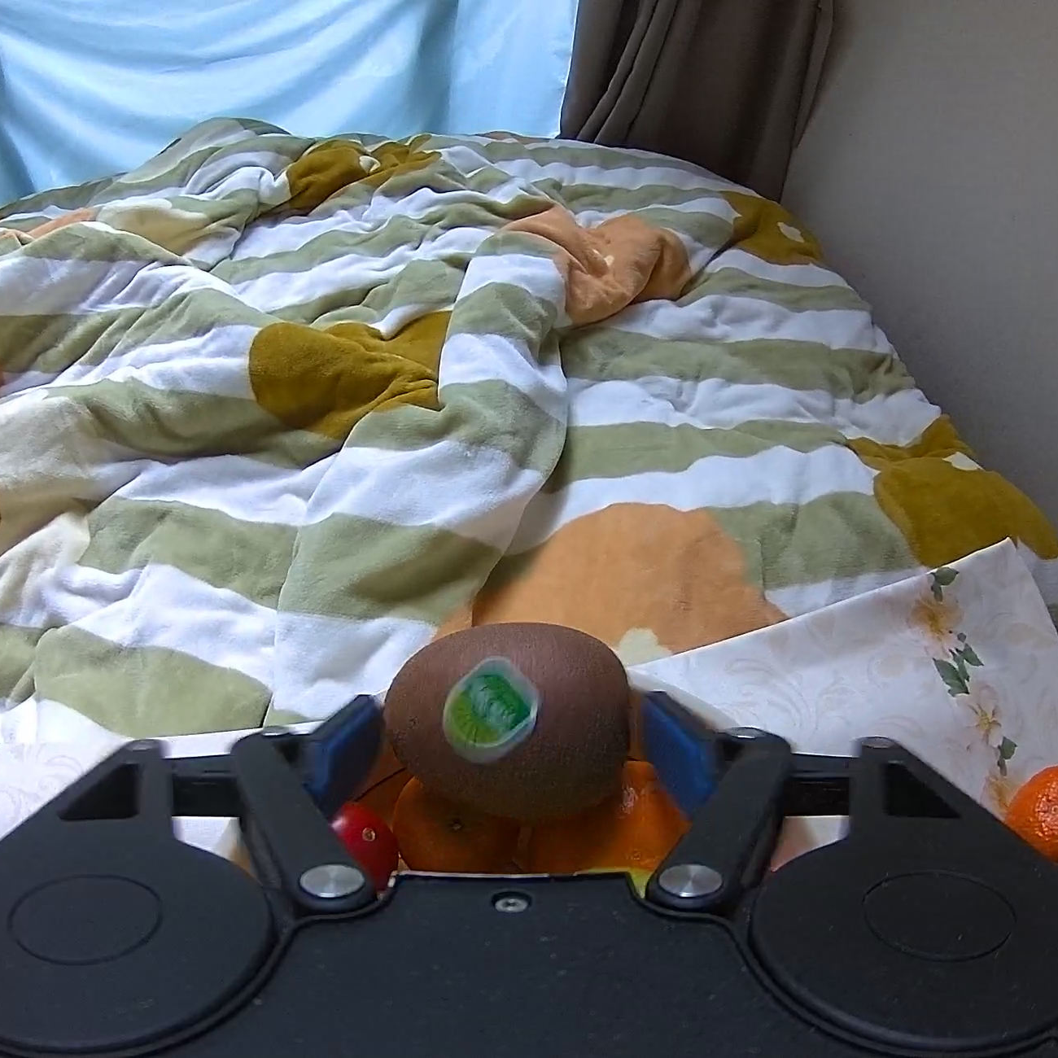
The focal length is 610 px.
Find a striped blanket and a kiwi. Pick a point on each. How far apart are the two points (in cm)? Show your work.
Striped blanket: at (214, 427), depth ≈ 45.4 cm
Kiwi: at (561, 762), depth ≈ 13.0 cm
Gap in the image plane ≈ 30.4 cm
Depth gap = 45.4 − 13.0 = 32.4 cm
Total distance = √(gap in the image plane² + depth gap²) = √(30.4² + 32.4²) = 44.4 cm
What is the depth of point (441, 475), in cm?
39.4
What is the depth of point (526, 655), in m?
0.139
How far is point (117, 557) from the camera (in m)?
0.403
